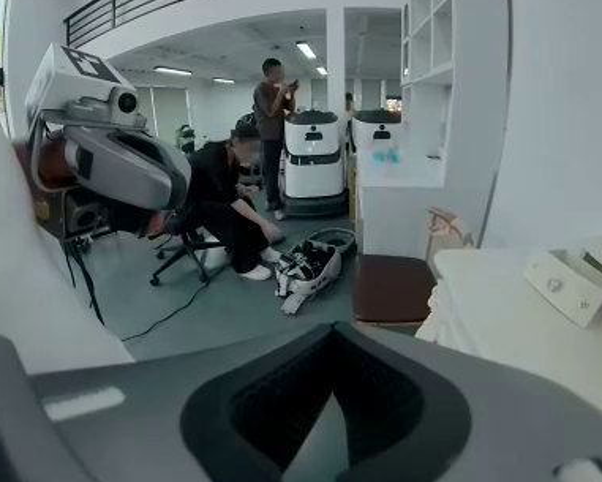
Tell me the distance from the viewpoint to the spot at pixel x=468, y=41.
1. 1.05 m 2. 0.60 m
2
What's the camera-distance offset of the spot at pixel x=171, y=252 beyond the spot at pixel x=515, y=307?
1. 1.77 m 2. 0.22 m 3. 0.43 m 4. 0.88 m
1
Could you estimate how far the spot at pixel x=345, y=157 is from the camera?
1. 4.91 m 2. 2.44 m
2
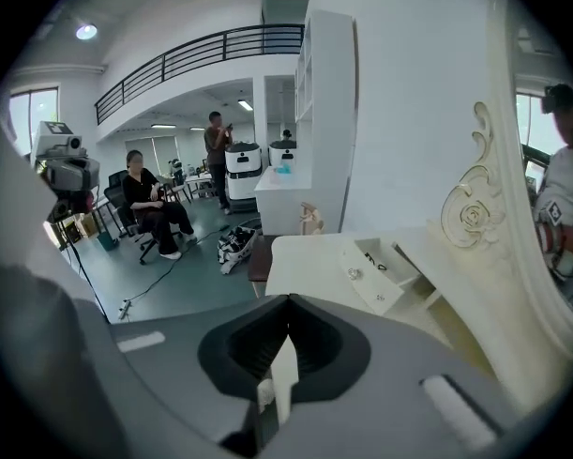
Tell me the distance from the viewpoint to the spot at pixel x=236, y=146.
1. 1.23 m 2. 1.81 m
2
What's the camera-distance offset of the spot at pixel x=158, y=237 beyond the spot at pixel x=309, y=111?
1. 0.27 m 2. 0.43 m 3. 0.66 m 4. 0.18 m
2
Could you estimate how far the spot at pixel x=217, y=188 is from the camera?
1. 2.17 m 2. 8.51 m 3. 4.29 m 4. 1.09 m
1
